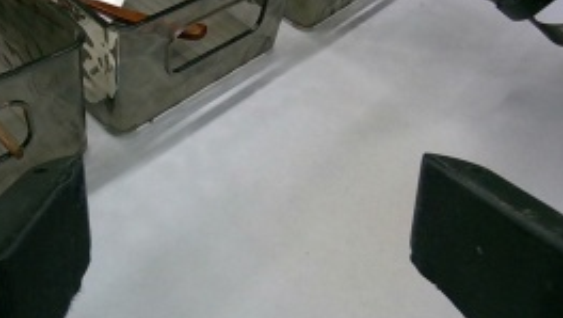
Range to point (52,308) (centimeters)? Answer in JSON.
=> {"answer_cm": 7.5}
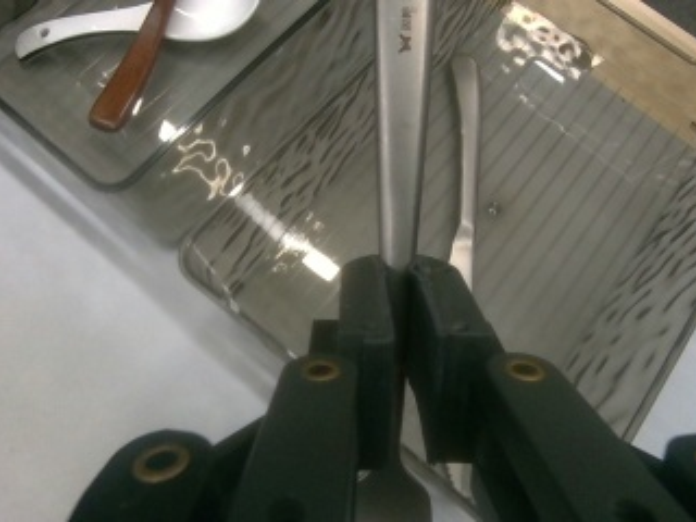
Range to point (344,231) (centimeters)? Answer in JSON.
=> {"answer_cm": 24.3}
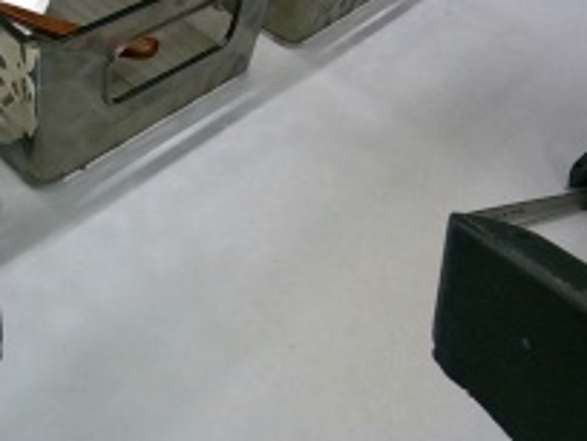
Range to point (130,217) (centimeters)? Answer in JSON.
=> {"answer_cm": 26.0}
